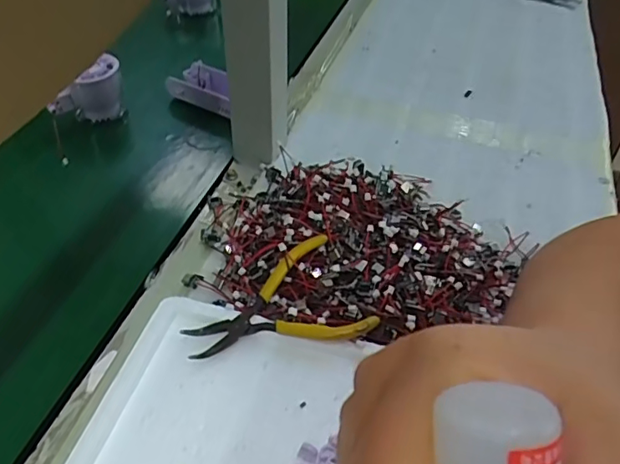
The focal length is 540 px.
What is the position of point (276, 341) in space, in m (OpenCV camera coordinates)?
(-0.021, 0.070, 0.342)

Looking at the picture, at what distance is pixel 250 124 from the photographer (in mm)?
466

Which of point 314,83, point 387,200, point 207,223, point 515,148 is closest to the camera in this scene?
point 387,200

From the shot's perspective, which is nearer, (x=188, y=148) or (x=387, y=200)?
(x=387, y=200)

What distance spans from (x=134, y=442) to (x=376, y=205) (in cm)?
22.1

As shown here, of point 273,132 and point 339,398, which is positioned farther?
point 273,132

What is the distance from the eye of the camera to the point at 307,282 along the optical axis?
1.200 feet

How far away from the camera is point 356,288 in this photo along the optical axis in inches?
14.05

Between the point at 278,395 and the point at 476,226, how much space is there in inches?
8.63

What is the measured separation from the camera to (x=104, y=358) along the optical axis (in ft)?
1.164

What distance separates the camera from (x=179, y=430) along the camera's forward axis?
0.303 meters

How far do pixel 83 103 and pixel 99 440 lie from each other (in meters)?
0.368

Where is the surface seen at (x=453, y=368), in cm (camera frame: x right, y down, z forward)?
(3.2, 3.1, 12.2)

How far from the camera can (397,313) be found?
348 mm

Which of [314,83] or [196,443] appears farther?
[314,83]

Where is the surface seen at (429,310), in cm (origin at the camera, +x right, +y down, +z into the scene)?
(8.0, 5.3, 35.9)

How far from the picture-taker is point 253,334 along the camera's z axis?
342 millimetres

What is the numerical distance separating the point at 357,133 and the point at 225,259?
0.226 m

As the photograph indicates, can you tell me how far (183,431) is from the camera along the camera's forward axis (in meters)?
0.302

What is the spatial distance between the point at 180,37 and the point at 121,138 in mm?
191

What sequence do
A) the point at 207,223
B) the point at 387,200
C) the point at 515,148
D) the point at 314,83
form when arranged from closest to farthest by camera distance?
1. the point at 387,200
2. the point at 207,223
3. the point at 515,148
4. the point at 314,83

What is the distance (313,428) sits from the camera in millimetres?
306

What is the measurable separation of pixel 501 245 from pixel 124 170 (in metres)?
0.407
